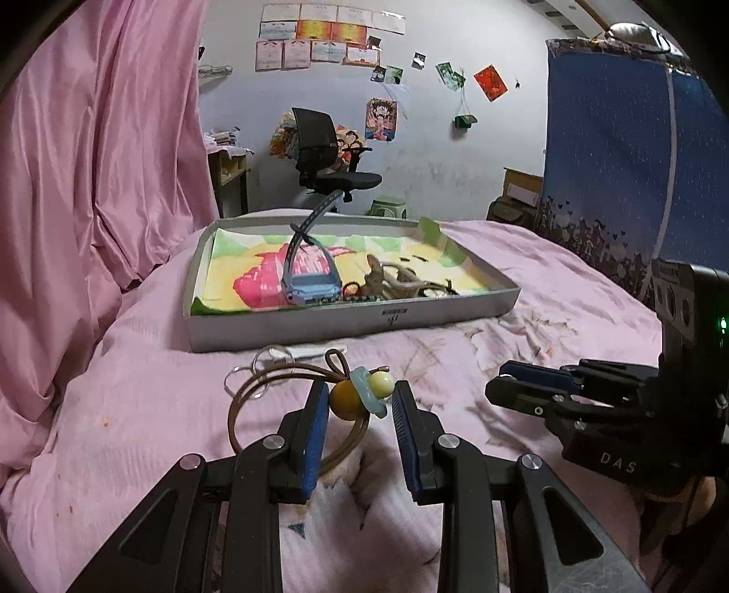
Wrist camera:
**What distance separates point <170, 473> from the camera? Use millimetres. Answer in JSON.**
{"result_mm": 55}

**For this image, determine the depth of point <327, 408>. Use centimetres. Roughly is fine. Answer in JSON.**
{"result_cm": 11}

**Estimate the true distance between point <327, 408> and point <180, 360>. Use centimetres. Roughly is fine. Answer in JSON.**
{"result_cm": 13}

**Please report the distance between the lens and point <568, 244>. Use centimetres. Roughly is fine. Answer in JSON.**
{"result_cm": 108}

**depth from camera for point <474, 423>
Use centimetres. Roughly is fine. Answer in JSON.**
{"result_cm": 15}

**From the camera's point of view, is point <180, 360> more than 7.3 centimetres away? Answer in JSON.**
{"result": true}

